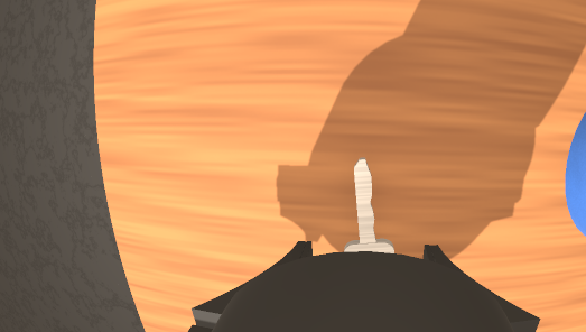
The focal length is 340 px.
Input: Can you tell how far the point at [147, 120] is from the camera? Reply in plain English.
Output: The z-distance from the camera to the point at [147, 120] is 5.3 inches.
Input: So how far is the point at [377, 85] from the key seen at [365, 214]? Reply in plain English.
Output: The actual distance between the point at [377, 85] and the key seen at [365, 214] is close to 1.9 inches.
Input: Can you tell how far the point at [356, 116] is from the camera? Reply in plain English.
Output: The photo places the point at [356, 116] at a depth of 4.6 inches.
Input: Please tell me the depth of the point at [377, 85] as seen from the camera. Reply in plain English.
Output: The distance between the camera and the point at [377, 85] comes out to 4.4 inches.
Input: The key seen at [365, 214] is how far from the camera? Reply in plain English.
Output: The key seen at [365, 214] appears at a camera distance of 4.8 inches.
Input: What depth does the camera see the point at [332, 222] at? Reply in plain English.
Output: The camera sees the point at [332, 222] at a depth of 5.0 inches.
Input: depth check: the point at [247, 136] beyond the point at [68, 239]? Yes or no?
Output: No
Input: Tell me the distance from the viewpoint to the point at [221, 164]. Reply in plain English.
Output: From the lens, the point at [221, 164] is about 5.2 inches away.
